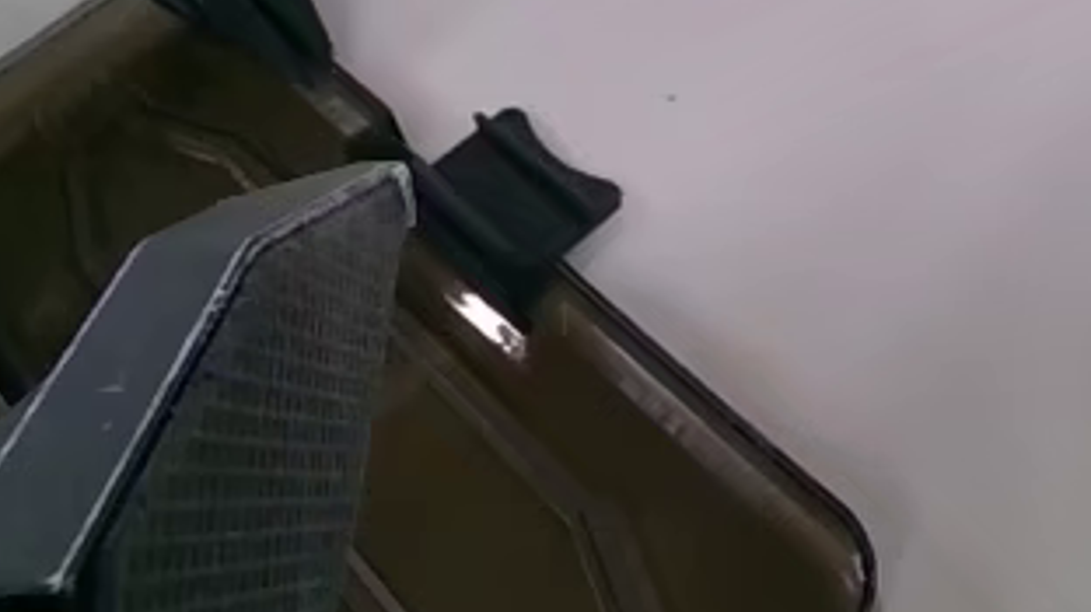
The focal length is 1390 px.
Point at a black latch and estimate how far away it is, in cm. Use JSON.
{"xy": [508, 211], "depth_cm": 25.1}
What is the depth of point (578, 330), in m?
0.238
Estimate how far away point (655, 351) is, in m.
0.234
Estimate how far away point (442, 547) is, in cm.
21.7
